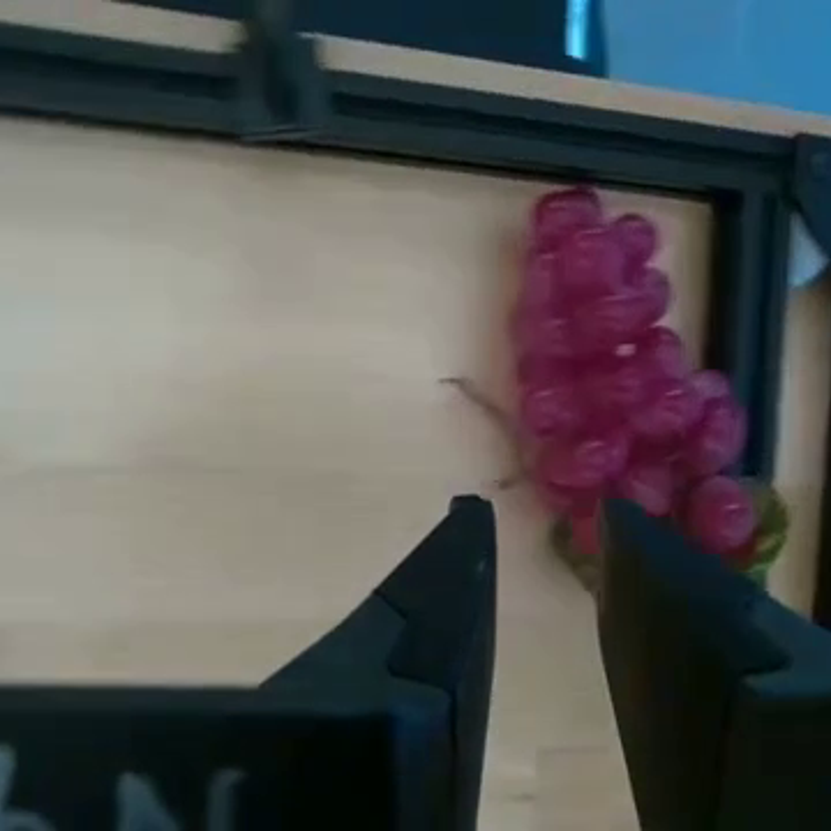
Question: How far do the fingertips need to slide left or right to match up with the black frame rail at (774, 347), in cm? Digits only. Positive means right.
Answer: 9.5

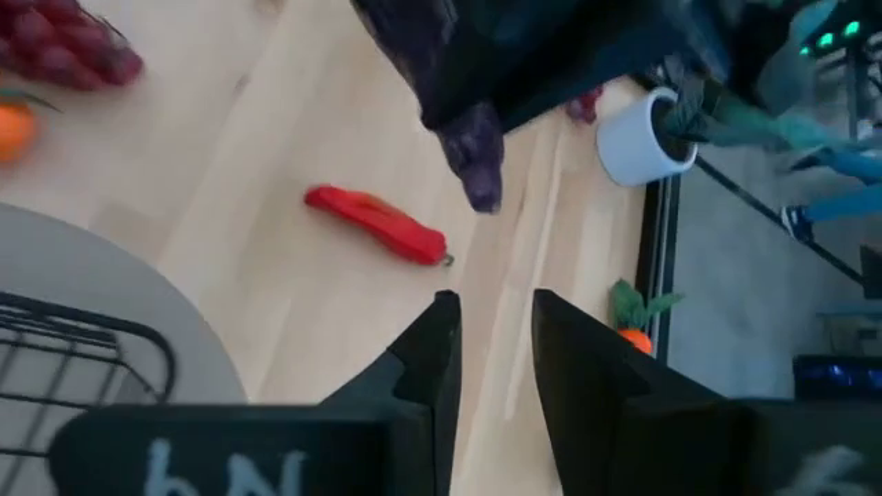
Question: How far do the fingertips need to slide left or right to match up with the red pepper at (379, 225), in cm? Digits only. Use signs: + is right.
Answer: -6.0

